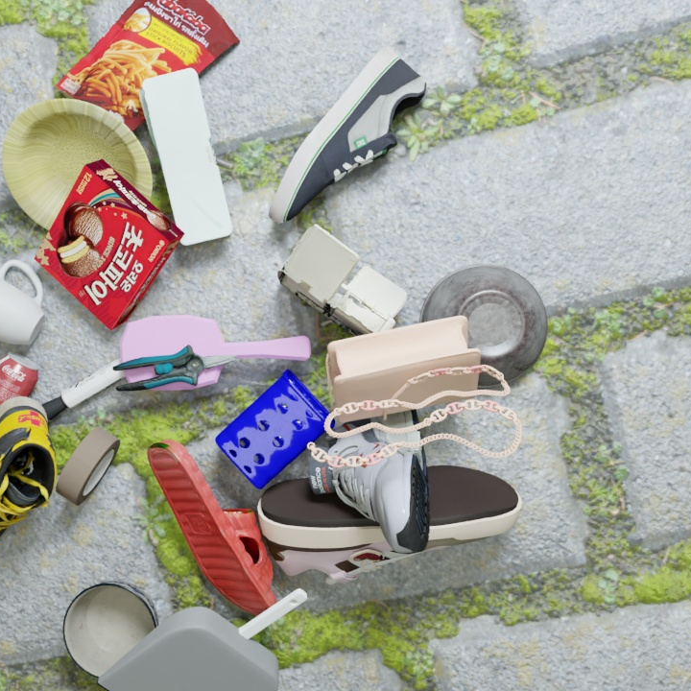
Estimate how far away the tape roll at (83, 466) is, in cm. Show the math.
Edge pixels: (110, 432), (65, 498)
True size parallel to the image plane ≈ 9.5 cm
Size in the image = sqrt((110 - 65)^2 + (498 - 432)^2) = 80 px
Focal length ≈ 880 px
Depth = focal length * true size / size in the image = 880 * 9.5 / 80 = 104.5 cm
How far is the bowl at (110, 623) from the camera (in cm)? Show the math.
Edge pixels: (72, 658), (144, 594)
True size parallel to the image plane ≈ 11.8 cm
Size in the image = sqrt((144 - 72)^2 + (658 - 594)^2) = 96 px
Depth = focal length * true size / size in the image = 880 * 11.8 / 96 = 108.2 cm
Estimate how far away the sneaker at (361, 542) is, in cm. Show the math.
Edge pixels: (261, 534), (520, 509)
True size parallel to the image plane ≈ 29.9 cm
Size in the image = sqrt((520 - 261)^2 + (534 - 509)^2) = 260 px
Depth = focal length * true size / size in the image = 880 * 29.9 / 260 = 101.2 cm
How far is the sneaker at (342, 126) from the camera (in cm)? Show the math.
Edge pixels: (407, 63), (275, 222)
True size parallel to the image plane ≈ 23.8 cm
Size in the image = sqrt((407 - 275)^2 + (222 - 63)^2) = 207 px
Depth = focal length * true size / size in the image = 880 * 23.8 / 207 = 101.2 cm
